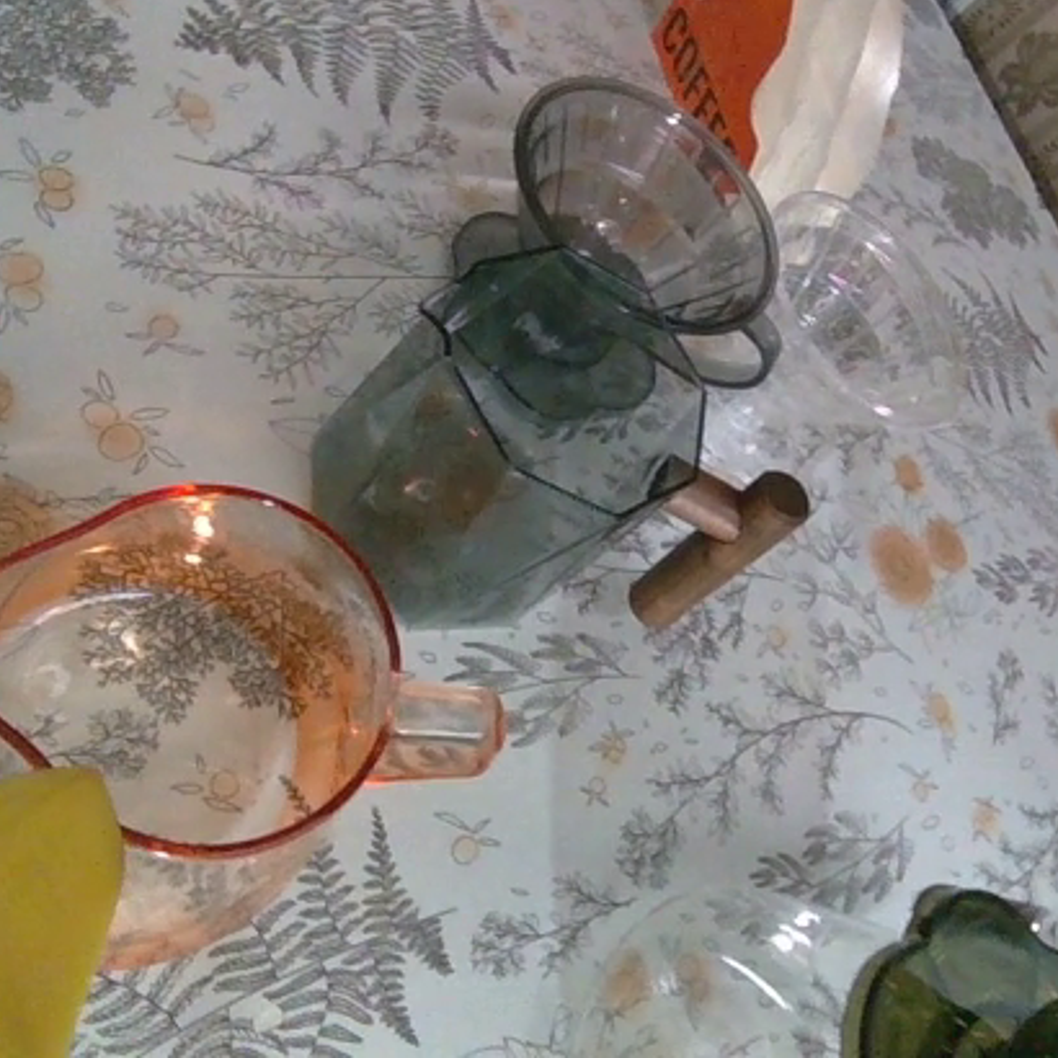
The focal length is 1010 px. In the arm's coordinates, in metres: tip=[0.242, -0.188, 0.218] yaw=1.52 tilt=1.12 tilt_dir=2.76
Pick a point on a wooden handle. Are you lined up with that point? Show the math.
Wooden handle: pixel (698, 566)
Where the gripper would land if lowered vertically: (143, 970)
Gap right in the picture ≈ 0.134 m
Gap up in the picture ≈ 0.117 m
Picture right, in the arm's axes = (cos(yaw), sin(yaw)) = (cos(1.52), sin(1.52)) = (0.051, 0.999)
Picture up, in the arm's axes = (-sin(yaw), cos(yaw)) = (-0.999, 0.051)
Move = gap right * picture right + gap up * picture up = 0.134 * (0.051, 0.999) + 0.117 * (-0.999, 0.051) = (-0.110, 0.140) m
New position = tip + move = (0.242, -0.188) + (-0.110, 0.140) = (0.132, -0.048) m
Length of the move = sqrt((-0.110)^2 + 0.140^2) = 0.178 m
Lined up (within 0.02 m)? 0.178 >= 0.02, so no
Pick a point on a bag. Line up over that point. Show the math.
Bag: pixel (778, 37)
Where the gripper would land if lowered vertically: (143, 970)
Gap right in the picture ≈ 0.174 m
Gap up in the picture ≈ 0.374 m
Picture right, in the arm's axes = (cos(yaw), sin(yaw)) = (cos(1.52), sin(1.52)) = (0.051, 0.999)
Picture up, in the arm's axes = (-sin(yaw), cos(yaw)) = (-0.999, 0.051)
Move = gap right * picture right + gap up * picture up = 0.174 * (0.051, 0.999) + 0.374 * (-0.999, 0.051) = (-0.365, 0.193) m
New position = tip + move = (0.242, -0.188) + (-0.365, 0.193) = (-0.123, 0.005) m
Length of the move = sqrt((-0.365)^2 + 0.193^2) = 0.413 m
Lined up before moving (within 0.02 m)? 0.413 >= 0.02, so no
